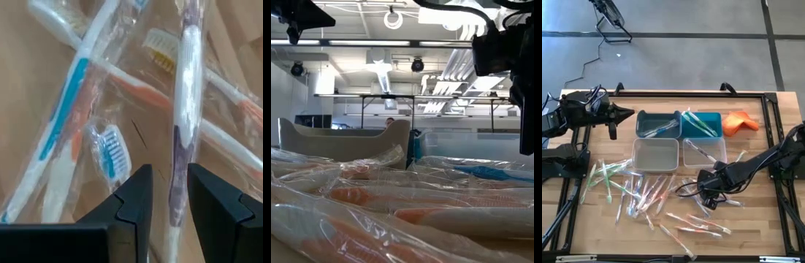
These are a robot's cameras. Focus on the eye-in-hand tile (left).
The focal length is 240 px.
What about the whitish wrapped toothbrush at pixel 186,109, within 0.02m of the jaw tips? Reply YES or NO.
NO
